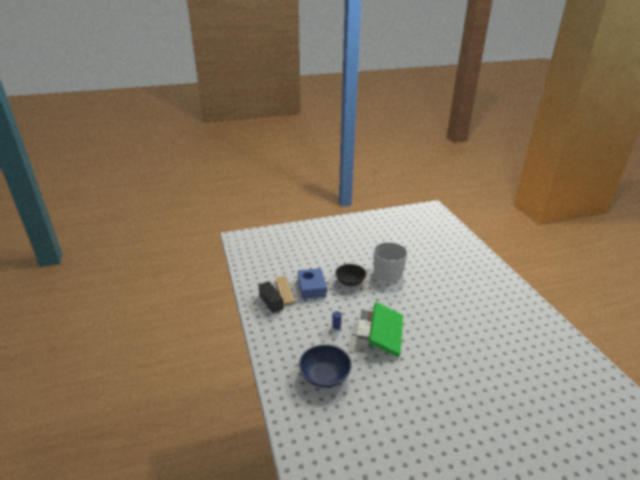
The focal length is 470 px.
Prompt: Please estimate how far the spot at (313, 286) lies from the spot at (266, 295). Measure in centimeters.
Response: 11.4

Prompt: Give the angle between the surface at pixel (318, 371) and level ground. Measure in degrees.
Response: 2

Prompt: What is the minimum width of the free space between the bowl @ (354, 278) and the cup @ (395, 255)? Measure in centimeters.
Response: 2.8

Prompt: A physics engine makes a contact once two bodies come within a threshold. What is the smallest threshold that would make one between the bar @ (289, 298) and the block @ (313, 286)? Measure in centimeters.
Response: 2.1

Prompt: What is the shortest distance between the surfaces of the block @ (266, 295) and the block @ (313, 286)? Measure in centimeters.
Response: 5.4

